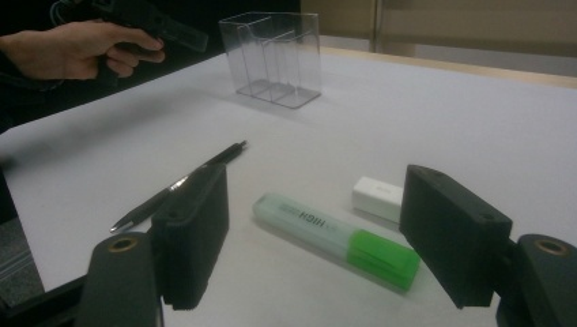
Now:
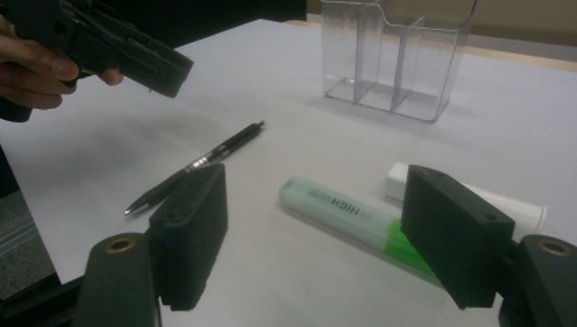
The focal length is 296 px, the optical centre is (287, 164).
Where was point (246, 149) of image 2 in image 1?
[228, 167]
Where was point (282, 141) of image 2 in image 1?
[262, 158]
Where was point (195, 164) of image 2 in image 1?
[178, 183]
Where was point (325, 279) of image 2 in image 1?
[291, 289]
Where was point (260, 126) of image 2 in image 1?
[242, 145]
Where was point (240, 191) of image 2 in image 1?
hidden
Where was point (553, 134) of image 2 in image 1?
[518, 144]
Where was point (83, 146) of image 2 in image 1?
[77, 169]
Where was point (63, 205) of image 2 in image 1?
[54, 225]
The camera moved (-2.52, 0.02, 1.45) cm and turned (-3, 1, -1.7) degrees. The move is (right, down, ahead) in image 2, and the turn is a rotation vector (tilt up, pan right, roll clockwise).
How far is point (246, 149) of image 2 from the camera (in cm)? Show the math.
In image 1: (228, 167)
Lens distortion: small
Without the rotation = (228, 167) rotated by (3, -1, 1.7) degrees = (223, 150)
Disparity in x = 223 − 246 = -23 px
Pixels from centre = 223 − 287 = -64 px
Depth = (focal length × move right − pixels from centre × move ahead) / disparity = (296 × (-2.52) − (-64) × 1.45) / (-23) = (-745.92 − (-92.8)) / (-23) = -653.12 / (-23) = 28.4 cm
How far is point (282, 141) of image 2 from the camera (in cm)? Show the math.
In image 1: (262, 158)
Lens distortion: small
Without the rotation = (262, 158) rotated by (3, -1, 1.7) degrees = (257, 142)
Disparity in x = 257 − 282 = -25 px
Pixels from centre = 257 − 287 = -30 px
Depth = (focal length × move right − pixels from centre × move ahead) / disparity = (296 × (-2.52) − (-30) × 1.45) / (-25) = (-745.92 − (-43.5)) / (-25) = -702.42 / (-25) = 28.1 cm
